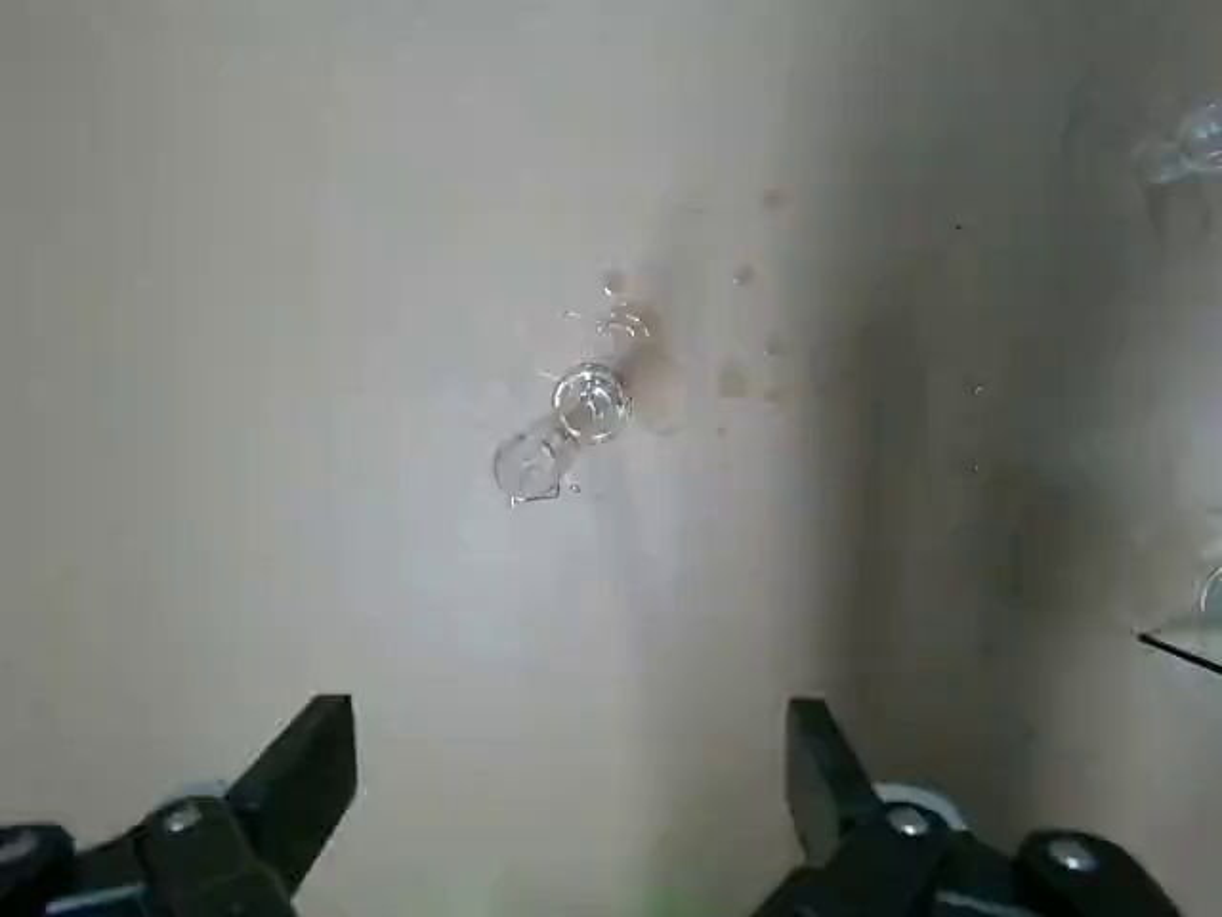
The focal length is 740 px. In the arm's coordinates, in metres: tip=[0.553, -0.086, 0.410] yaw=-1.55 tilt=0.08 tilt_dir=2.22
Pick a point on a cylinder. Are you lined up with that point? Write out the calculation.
Cylinder: pixel (583, 409)
Spot straight below the gripper: (649, 440)
Gap right in the image ~ -0.050 m
Gap up in the image ~ 0.023 m
Image right, in the arm's axes = (cos(yaw), sin(yaw)) = (cos(-1.55), sin(-1.55)) = (0.021, -1.000)
Image up, in the arm's axes = (-sin(yaw), cos(yaw)) = (1.000, 0.021)
Move = gap right * image right + gap up * image up = -0.050 * (0.021, -1.000) + 0.023 * (1.000, 0.021) = (0.022, 0.050) m
New position = tip + move = (0.553, -0.086) + (0.022, 0.050) = (0.575, -0.036) m
Distance to move = sqrt(0.022**2 + 0.050**2) = 0.055 m
Lined up (within 0.02 m)? 0.055 >= 0.02, so no
